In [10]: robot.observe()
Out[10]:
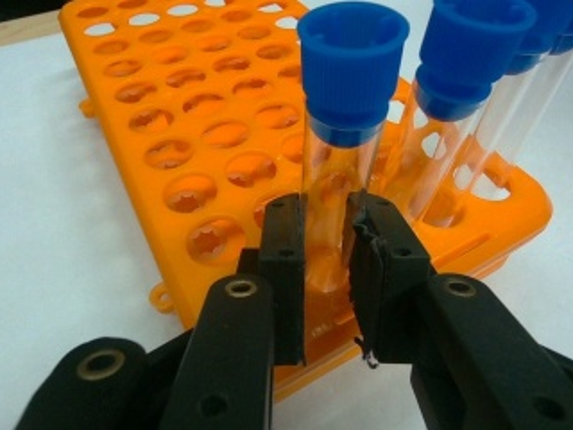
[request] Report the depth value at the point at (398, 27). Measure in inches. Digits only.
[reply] 1.9
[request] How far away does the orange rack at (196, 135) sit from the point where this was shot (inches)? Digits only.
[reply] 5.8
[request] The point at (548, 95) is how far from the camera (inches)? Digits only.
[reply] 4.3
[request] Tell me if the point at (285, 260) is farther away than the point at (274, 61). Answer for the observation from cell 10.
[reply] no
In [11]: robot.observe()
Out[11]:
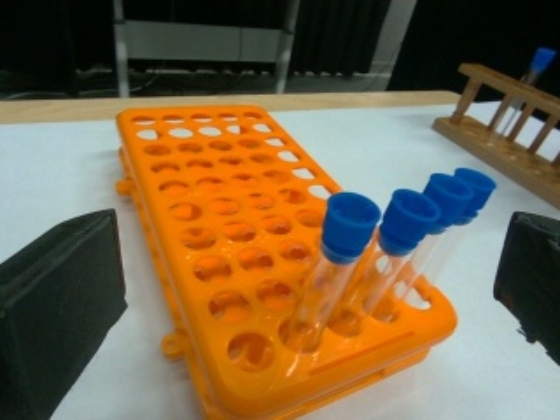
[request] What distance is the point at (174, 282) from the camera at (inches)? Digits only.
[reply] 6.7
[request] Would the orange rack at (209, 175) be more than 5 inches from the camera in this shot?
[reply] yes
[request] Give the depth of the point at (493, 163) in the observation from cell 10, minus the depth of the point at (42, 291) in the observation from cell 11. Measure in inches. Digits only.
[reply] 2.9
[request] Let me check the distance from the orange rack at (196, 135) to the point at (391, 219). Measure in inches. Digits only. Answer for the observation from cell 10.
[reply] 3.6
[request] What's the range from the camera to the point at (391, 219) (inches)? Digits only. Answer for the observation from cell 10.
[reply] 3.3
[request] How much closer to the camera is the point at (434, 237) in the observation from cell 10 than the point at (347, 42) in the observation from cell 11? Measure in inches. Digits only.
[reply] 93.6
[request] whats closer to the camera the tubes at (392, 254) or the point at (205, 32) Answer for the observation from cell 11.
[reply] tubes at (392, 254)
